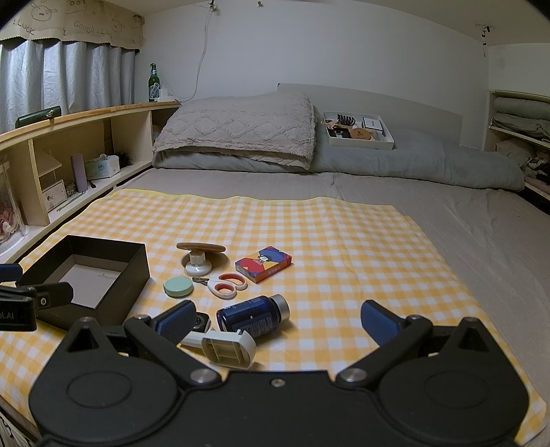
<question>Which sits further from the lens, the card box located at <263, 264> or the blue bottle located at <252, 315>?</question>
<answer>The card box</answer>
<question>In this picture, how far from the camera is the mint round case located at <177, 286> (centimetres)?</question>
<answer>Approximately 41 cm</answer>
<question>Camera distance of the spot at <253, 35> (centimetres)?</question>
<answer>Approximately 108 cm</answer>
